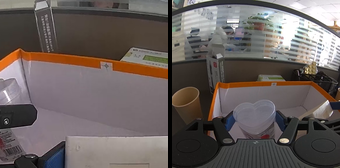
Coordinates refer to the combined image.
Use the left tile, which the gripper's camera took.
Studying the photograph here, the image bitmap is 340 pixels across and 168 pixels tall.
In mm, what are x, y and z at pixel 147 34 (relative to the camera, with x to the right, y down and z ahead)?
(100, -80, 330)

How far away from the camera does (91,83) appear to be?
0.881ft

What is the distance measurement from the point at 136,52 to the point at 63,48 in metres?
0.158

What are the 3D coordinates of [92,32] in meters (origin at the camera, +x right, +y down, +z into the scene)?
(0.012, -0.091, 0.380)

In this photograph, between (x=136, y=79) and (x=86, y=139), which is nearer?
(x=86, y=139)

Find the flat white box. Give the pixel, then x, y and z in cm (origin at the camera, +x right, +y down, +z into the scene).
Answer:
(128, 163), at (2.4, 4.5, 11.4)

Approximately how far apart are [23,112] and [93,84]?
0.385 feet

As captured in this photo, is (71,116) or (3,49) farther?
(3,49)

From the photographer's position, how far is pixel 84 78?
0.269m

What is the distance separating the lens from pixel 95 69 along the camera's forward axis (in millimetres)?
256

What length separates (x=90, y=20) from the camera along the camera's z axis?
1.216ft

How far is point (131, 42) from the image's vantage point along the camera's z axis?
35.1 cm

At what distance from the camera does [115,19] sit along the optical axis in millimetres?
347

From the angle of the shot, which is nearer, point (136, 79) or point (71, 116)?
point (136, 79)

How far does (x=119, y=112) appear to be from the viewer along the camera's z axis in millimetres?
272

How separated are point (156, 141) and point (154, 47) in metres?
0.246

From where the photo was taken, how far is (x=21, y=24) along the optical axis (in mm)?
453
